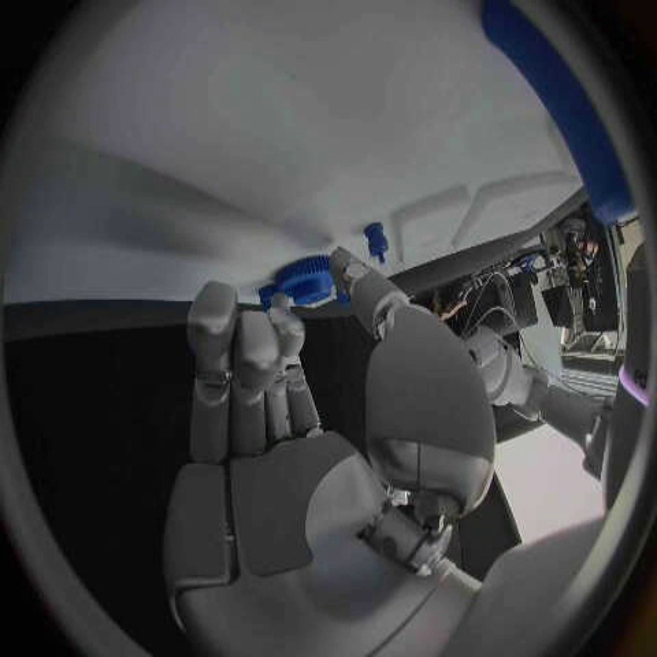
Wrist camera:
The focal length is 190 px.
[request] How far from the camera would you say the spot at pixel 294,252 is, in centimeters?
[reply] 12.8 centimetres
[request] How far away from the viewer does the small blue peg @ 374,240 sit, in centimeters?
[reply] 11.6 centimetres
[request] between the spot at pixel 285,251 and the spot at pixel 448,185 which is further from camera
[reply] The spot at pixel 285,251
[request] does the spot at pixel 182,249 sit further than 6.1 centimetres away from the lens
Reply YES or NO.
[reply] YES
